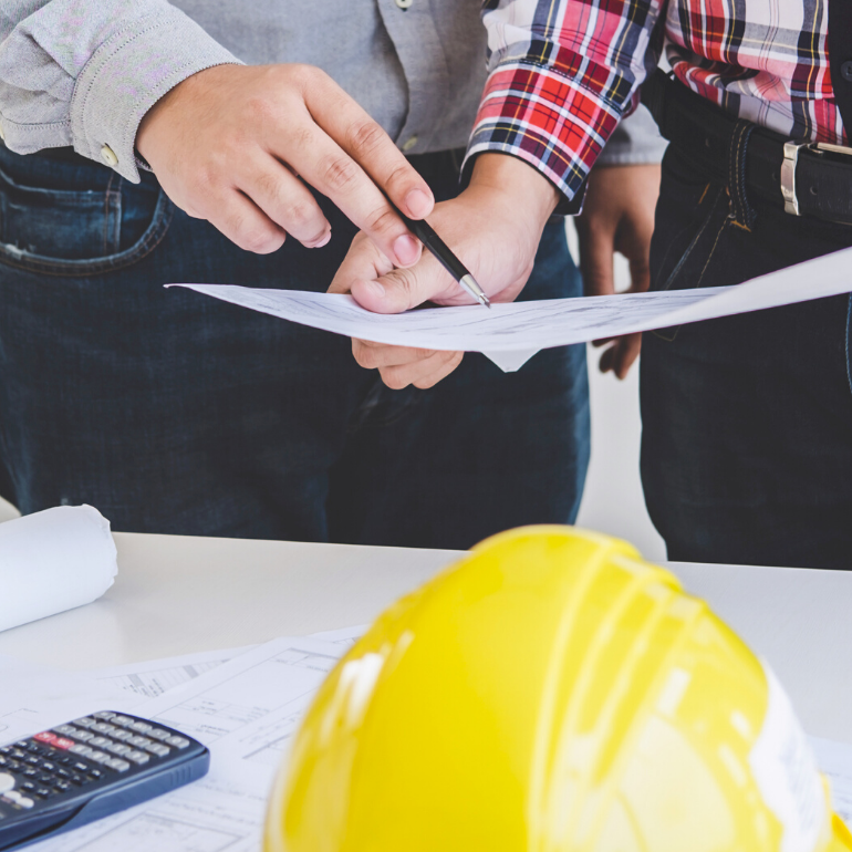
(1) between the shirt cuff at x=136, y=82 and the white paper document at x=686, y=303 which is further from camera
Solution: the shirt cuff
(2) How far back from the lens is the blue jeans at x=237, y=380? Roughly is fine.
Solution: 129 centimetres
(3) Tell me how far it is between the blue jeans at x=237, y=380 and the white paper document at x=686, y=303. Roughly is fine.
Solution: 43 centimetres
